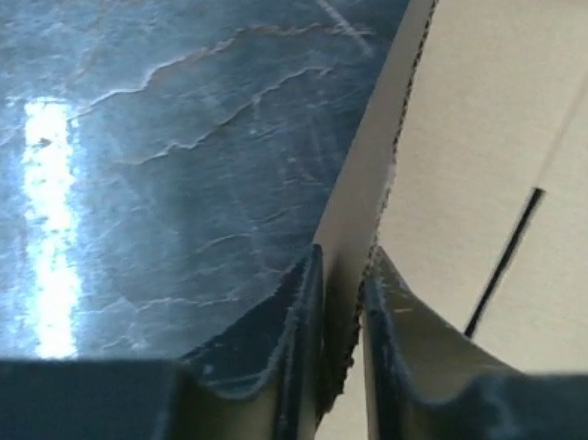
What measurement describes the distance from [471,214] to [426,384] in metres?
0.133

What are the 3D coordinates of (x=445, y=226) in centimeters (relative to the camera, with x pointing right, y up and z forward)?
(5.0, -0.2, 18.9)

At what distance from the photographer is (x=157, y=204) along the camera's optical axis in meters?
0.180

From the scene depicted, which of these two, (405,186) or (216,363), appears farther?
(405,186)

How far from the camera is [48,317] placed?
0.181 m

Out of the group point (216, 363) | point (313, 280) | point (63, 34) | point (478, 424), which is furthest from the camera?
point (63, 34)

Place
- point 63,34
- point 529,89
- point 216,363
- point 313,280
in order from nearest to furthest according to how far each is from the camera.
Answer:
1. point 216,363
2. point 313,280
3. point 63,34
4. point 529,89

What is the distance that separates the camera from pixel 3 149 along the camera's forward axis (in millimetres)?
168

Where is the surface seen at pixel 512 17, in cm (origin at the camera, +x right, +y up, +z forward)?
(7.1, 6.6, 18.1)

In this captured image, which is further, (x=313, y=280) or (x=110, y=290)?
(x=110, y=290)

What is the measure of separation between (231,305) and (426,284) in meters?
0.064

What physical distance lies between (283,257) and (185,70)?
6.6 cm

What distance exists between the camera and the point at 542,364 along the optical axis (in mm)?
202

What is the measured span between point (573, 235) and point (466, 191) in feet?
0.142

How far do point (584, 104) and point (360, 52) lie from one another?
79 mm

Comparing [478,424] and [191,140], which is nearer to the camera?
[478,424]

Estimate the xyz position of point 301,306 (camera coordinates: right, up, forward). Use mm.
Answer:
(1, -15, 102)

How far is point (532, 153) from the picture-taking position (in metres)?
0.189

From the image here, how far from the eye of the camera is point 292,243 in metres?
0.191

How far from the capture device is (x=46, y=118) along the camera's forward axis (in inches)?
6.64

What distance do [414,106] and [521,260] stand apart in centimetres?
6.5

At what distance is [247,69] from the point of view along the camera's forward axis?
17.6 centimetres

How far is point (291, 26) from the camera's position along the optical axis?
0.176 m
